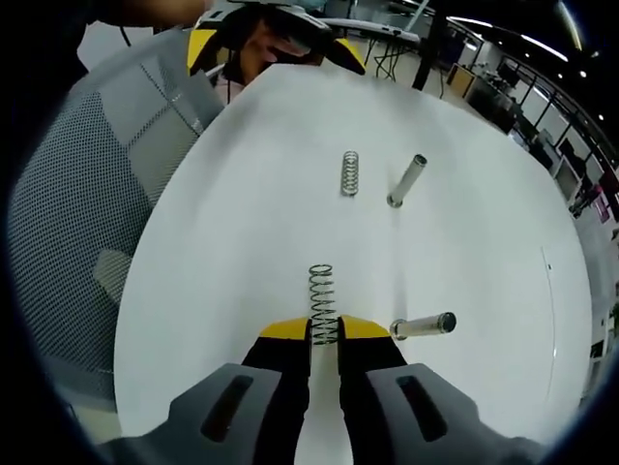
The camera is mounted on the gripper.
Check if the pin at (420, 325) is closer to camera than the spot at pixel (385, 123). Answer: yes
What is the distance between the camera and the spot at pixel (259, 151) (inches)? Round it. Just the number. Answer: 8
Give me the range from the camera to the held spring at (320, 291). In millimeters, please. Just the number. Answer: 139
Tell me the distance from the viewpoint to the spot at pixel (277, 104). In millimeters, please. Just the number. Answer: 267
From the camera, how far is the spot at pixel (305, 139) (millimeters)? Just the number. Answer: 223
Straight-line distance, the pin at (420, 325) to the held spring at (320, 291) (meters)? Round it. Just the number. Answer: 0.07
